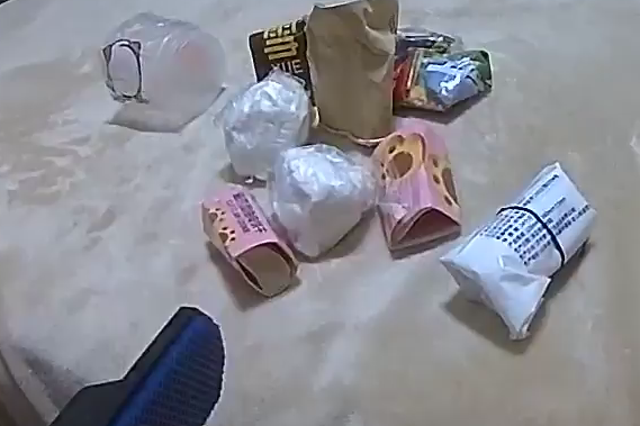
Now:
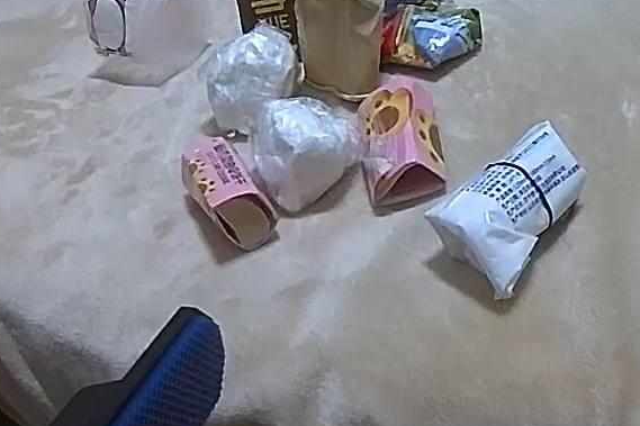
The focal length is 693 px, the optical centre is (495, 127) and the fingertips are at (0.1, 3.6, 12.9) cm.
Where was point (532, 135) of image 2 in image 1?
[543, 178]
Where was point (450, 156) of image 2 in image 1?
[463, 199]
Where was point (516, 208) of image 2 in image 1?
[529, 251]
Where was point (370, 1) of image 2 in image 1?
[381, 48]
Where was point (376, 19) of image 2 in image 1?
[387, 64]
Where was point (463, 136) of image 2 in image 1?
[476, 179]
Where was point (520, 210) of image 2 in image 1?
[532, 253]
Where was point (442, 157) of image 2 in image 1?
[456, 201]
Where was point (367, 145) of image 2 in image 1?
[382, 190]
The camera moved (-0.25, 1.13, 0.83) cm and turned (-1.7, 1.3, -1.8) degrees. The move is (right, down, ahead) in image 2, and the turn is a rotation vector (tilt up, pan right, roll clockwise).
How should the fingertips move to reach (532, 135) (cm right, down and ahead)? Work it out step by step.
In image 1: (543, 178)
Lens distortion: small
Without the rotation = (543, 178) rotated by (1.7, -1.3, 1.8) degrees = (526, 159)
Disparity in y = 159 - 135 = 24 px
Pixels from centre = 159 - 127 = 32 px
Depth = (focal length × move down - pixels from centre × move ahead) / disparity = (693 × 1.13 - 32 × 0.83) / 24 = (783.09 - 26.56) / 24 = 756.53 / 24 = 31.5 cm
Right of the camera = (x - centre x) × depth / focal length = (532 - 495) × 31.5 / 693 = 1.7 cm
Down from the camera = (y - centre y) × depth / focal length = (135 - 127) × 31.5 / 693 = 0.4 cm
From the fingertips = (right, down, depth) - fingertips = (1.7, 0.4, 31.5) - (0.1, 3.6, 12.9) = (1.6, -3.2, 18.6) cm
Between the fingers? no
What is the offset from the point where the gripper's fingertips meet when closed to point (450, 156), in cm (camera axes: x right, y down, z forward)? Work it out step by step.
In image 1: (463, 199)
Lens distortion: small
Without the rotation = (463, 199) rotated by (1.7, -1.3, 1.8) degrees = (445, 177)
Disparity in y = 177 - 156 = 21 px
Pixels from centre = 177 - 127 = 50 px
Depth = (focal length × move down - pixels from centre × move ahead) / disparity = (693 × 1.13 - 50 × 0.83) / 21 = (783.09 - 41.5) / 21 = 741.59 / 21 = 35.3 cm
Right of the camera = (x - centre x) × depth / focal length = (450 - 495) × 35.3 / 693 = -2.3 cm
Down from the camera = (y - centre y) × depth / focal length = (156 - 127) × 35.3 / 693 = 1.5 cm
From the fingertips = (right, down, depth) - fingertips = (-2.3, 1.5, 35.3) - (0.1, 3.6, 12.9) = (-2.4, -2.1, 22.4) cm
Between the fingers? no
